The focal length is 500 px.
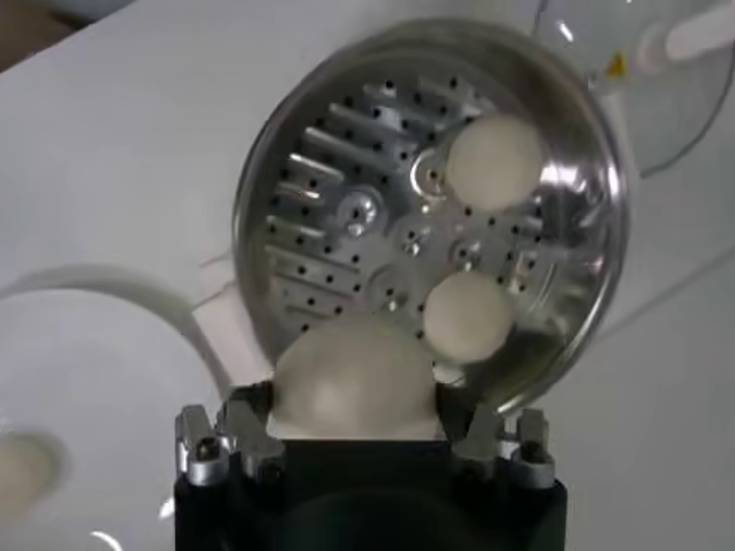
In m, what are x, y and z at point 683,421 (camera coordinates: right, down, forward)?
(0.450, 0.209, 0.739)

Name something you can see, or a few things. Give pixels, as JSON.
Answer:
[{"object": "held baozi", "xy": [354, 382]}]

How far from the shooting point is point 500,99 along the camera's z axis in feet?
1.359

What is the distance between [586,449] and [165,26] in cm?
72.8

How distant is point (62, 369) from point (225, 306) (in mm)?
271

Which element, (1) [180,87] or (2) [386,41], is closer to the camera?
(2) [386,41]

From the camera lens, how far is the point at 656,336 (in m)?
0.699

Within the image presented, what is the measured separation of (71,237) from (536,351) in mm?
448

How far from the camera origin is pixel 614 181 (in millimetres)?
385

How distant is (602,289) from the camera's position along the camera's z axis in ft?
1.299

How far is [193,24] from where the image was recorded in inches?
18.81

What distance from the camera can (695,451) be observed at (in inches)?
29.76

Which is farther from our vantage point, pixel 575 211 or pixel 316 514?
pixel 575 211

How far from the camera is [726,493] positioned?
790 mm

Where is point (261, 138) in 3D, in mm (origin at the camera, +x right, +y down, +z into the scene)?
(-67, -85, 306)

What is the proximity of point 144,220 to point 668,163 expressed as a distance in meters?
0.639

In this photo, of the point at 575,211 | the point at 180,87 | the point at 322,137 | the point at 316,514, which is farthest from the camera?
the point at 180,87

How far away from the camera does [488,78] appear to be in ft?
1.336
